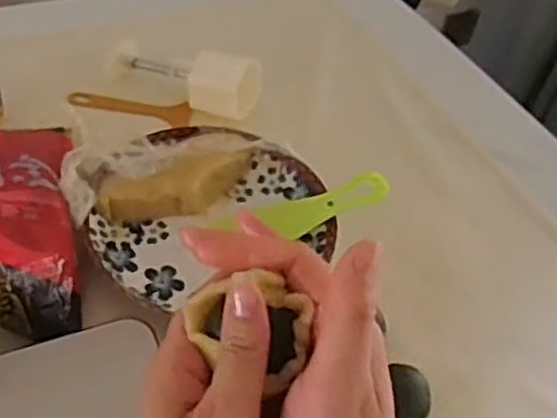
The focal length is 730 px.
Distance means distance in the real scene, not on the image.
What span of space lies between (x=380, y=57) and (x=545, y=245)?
25.9 centimetres

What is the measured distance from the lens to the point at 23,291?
0.464m

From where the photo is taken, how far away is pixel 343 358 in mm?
285

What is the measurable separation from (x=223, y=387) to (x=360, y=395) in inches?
2.01

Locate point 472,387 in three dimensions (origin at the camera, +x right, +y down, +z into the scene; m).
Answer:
(0.127, 0.118, 0.534)

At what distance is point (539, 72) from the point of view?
1538mm

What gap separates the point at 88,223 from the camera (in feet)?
1.792

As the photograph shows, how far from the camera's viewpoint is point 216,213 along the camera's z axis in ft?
1.963

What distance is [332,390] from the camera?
0.931ft

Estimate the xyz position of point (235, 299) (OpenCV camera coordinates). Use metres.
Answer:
(-0.019, 0.036, 0.301)

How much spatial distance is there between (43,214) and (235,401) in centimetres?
26.6

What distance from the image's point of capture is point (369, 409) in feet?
0.946

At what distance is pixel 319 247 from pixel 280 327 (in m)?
0.249

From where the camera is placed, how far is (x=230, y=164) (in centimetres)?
59.4

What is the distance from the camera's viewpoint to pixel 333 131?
69.8 cm

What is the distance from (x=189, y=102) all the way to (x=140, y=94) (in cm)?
5.7

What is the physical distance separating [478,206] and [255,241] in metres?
0.352

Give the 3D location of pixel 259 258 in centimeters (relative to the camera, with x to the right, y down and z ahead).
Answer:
(-1.0, 2.1, 32.3)
